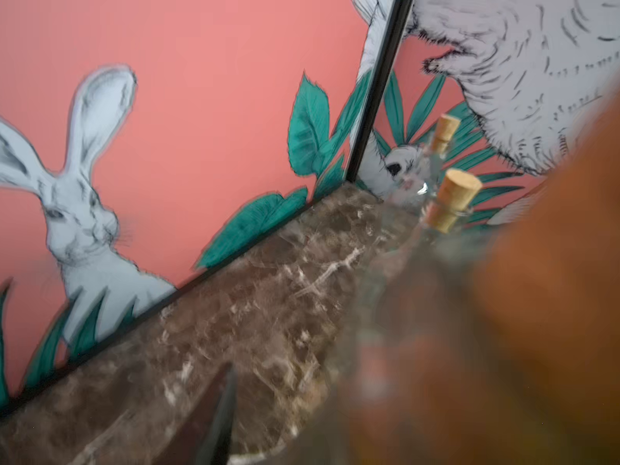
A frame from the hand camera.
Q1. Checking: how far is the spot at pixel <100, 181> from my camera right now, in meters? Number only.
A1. 0.255

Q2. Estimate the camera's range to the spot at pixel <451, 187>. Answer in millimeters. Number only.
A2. 172

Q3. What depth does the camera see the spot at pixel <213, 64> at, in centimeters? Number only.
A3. 30.3

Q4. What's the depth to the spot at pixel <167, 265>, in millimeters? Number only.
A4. 380

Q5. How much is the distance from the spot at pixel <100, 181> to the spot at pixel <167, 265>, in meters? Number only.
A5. 0.157

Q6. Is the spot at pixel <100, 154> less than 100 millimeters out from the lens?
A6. no

